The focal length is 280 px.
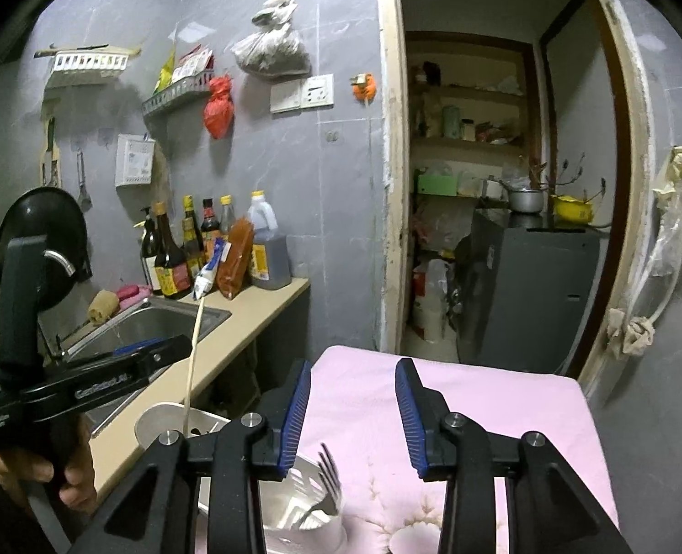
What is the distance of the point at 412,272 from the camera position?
160.7 centimetres

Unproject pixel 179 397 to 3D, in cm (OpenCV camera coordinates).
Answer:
(-25.6, 18.4, 35.9)

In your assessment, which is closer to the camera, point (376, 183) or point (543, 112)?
point (376, 183)

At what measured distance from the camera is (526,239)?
2.852 feet

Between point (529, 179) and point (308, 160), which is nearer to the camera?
point (308, 160)

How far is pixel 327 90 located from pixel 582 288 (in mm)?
1195

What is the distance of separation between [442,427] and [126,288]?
0.928 metres

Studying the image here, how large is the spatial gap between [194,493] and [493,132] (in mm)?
2083

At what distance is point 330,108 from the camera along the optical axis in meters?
0.599

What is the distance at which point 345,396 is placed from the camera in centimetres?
36.9

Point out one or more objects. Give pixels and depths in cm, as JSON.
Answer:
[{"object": "pink floral cloth", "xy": [508, 421], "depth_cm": 29.9}, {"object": "doorway", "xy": [508, 192], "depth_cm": 116.2}]

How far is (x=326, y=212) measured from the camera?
0.705 metres

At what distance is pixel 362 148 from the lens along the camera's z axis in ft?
2.038

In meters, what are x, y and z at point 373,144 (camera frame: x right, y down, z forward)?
(0.074, -0.315, 0.612)

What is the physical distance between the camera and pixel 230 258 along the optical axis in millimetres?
679

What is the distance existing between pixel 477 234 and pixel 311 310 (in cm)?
92.7

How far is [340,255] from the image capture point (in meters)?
0.736

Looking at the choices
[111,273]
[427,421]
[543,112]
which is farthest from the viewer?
[543,112]
